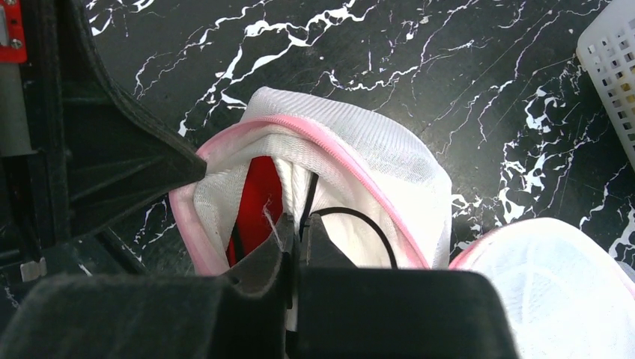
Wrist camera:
Measured only along the gripper's pointing direction, how far away from the fingertips is the laundry bag at 311,147 (mm)? Digits only. 24
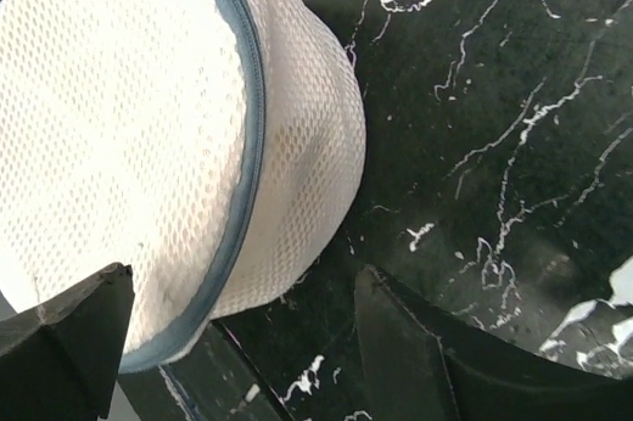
Measured only along the gripper's pointing direction, how far away from the fingertips is the laundry bag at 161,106 (mm)? Digits only. 48
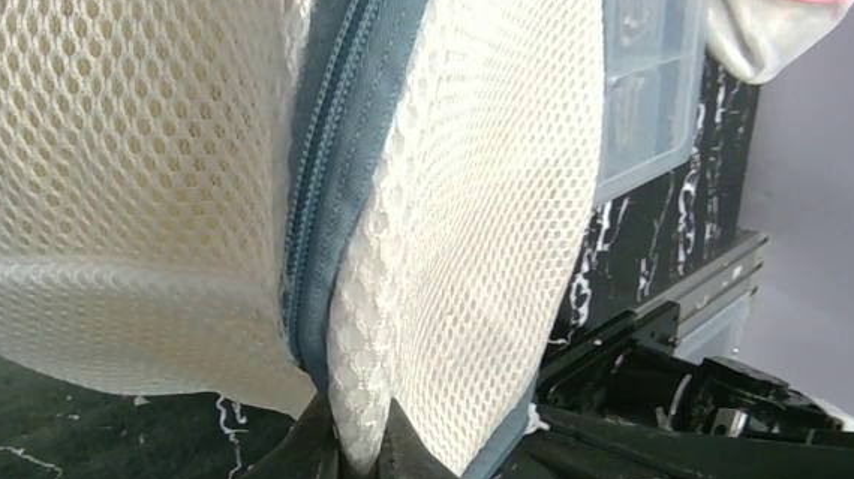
Measured only along the gripper's pointing direction, how far away from the fingertips is the zipper (mm)? Digits only. 10
